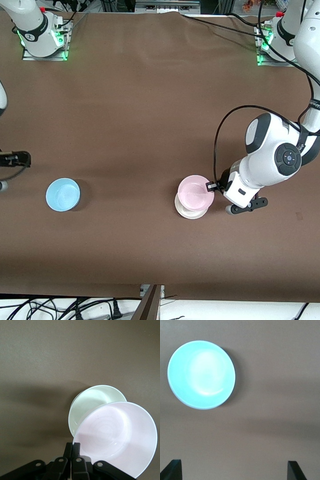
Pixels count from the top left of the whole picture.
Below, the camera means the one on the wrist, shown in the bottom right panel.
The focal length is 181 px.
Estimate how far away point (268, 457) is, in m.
0.392
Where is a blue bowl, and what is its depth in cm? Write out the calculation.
Location: (202, 374)
Opposite edges: (201, 340), (201, 409)
Apparent size = 409 - 340 = 69 px
Real size ≈ 12.2 cm
Distance from the camera = focal length × real size / apparent size = 181 × 12.2 / 69 = 32.0 cm
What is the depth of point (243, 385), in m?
0.356
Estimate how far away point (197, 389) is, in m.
0.357
